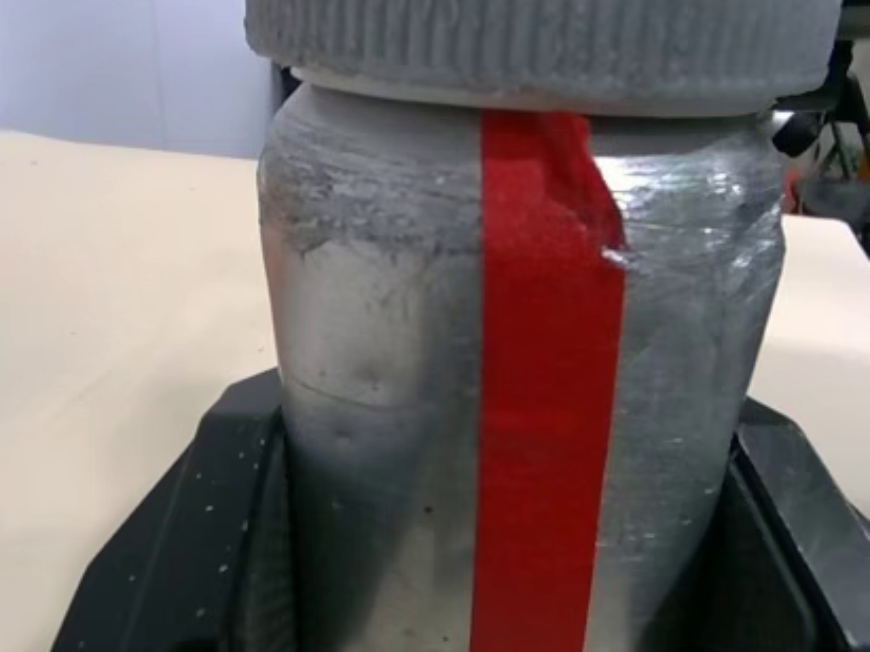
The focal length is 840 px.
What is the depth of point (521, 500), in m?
0.064
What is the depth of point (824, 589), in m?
0.060
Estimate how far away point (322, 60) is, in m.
0.062
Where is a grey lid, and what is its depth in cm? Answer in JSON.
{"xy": [428, 17], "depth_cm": 5.8}
